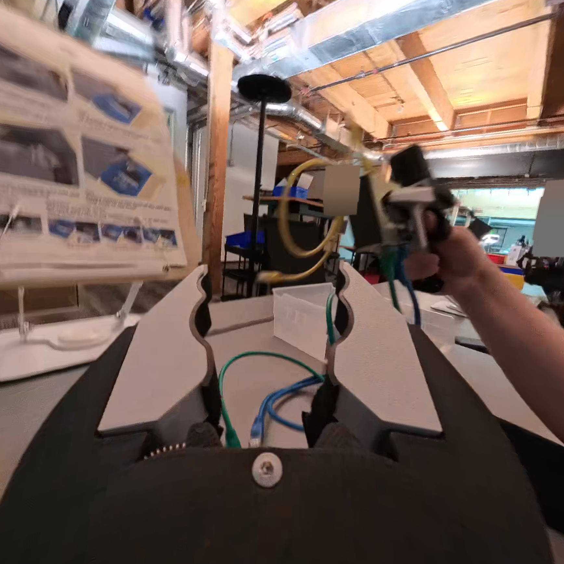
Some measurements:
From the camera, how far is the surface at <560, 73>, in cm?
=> The camera is 383.4 centimetres from the surface at <560, 73>.
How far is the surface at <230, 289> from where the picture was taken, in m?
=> About 3.678 metres from the camera.
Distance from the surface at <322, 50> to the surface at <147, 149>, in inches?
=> About 116.8 inches apart.
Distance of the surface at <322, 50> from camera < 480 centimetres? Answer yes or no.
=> Yes
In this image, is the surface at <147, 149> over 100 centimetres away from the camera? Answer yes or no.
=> No
